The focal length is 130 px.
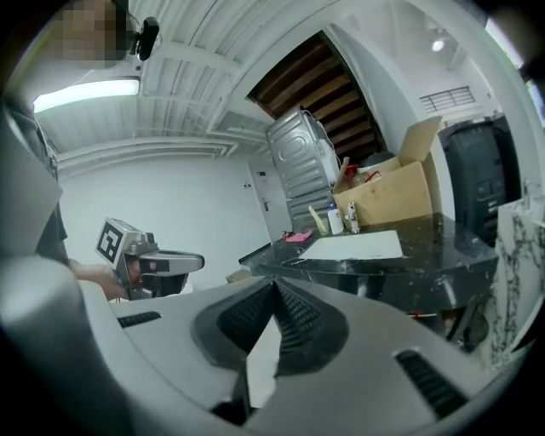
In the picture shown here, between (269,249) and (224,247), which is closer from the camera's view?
(269,249)

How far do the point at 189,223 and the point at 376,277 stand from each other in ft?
7.573

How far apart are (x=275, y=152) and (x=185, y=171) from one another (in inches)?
68.14

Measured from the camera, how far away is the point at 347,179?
1.001 meters

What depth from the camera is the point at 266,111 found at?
1.608 meters

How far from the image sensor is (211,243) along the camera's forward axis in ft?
6.815

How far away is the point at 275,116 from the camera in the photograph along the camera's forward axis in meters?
1.703

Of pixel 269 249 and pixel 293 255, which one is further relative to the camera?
pixel 269 249

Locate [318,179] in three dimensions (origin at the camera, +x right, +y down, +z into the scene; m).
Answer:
(0.395, -0.310, 1.067)

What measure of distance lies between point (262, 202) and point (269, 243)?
0.989 metres

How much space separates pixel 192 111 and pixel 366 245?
2513mm

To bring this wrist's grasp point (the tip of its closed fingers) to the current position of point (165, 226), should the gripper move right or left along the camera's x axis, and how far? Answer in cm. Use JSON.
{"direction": "left", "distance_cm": 162.8}

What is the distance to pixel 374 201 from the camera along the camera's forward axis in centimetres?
59.9

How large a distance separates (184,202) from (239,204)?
1071 millimetres

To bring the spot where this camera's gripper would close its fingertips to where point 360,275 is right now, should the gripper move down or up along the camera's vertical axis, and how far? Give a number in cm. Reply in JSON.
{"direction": "down", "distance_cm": 12.3}

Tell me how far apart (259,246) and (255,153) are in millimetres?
2364

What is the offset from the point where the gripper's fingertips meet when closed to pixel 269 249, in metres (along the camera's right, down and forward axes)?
(-0.015, 0.181, 0.726)

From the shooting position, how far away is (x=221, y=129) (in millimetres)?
2063

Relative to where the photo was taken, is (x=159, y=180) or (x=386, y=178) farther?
(x=159, y=180)

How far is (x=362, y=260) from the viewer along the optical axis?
374mm

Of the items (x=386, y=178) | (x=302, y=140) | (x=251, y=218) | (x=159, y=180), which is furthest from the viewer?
(x=251, y=218)

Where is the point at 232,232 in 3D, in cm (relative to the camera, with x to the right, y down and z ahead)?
(-77.1, 35.2, 239.8)

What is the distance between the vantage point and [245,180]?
2.843 m

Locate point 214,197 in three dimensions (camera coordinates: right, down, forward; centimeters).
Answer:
(-110.2, -32.9, 227.4)

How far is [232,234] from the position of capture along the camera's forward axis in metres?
2.378

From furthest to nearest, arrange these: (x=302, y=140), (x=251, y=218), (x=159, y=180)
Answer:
(x=251, y=218) → (x=159, y=180) → (x=302, y=140)

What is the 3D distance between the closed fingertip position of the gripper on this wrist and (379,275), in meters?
0.358
